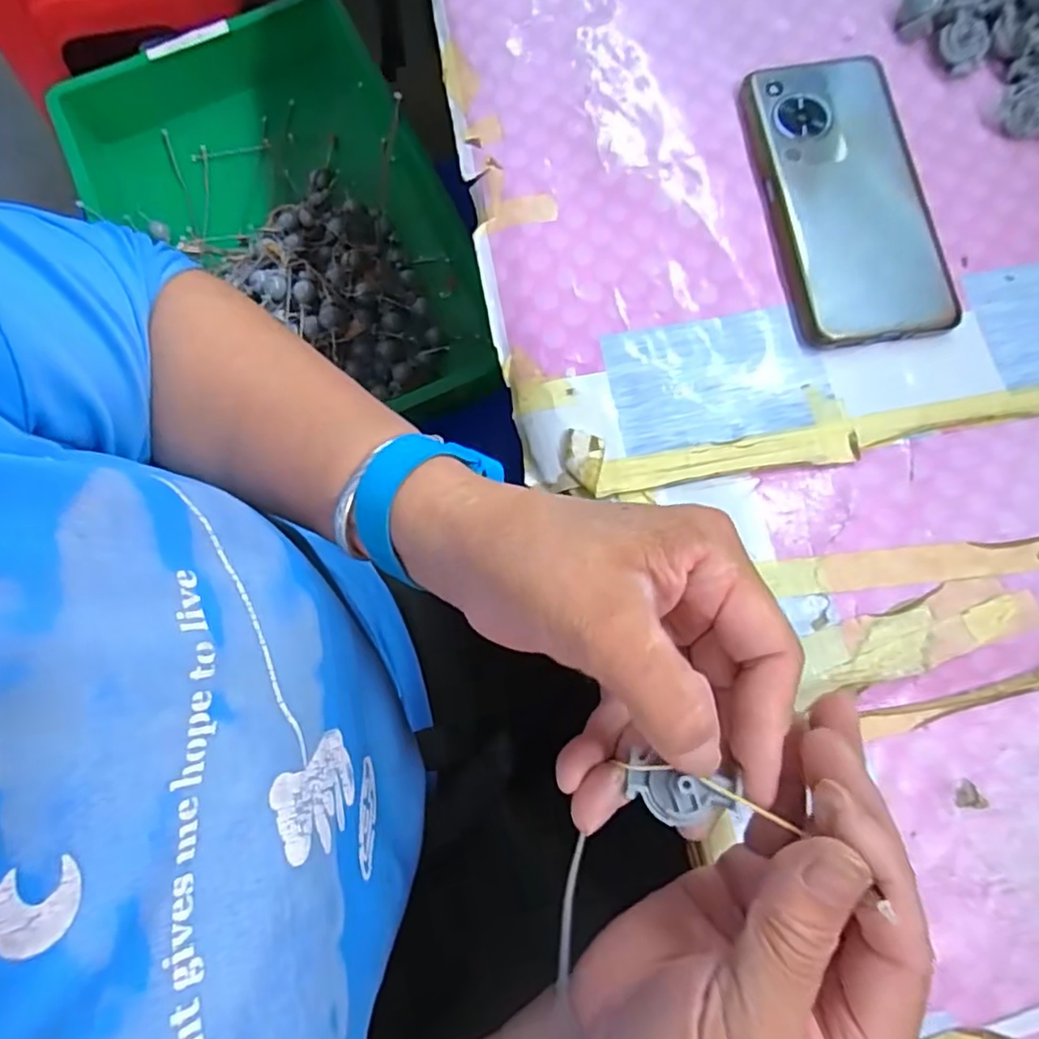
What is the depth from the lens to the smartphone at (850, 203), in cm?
34.0
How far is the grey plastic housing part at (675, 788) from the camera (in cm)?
20.2
